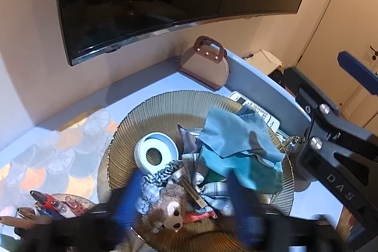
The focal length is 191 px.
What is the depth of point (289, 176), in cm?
24.9
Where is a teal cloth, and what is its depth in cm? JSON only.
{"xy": [249, 173], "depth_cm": 22.2}
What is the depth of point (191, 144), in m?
0.29
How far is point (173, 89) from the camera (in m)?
0.41
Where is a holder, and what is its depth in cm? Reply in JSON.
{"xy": [85, 201], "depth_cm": 13.8}
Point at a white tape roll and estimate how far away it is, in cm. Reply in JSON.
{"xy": [156, 153], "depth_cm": 29.4}
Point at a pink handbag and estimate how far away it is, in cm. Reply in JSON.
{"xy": [206, 64], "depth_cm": 40.5}
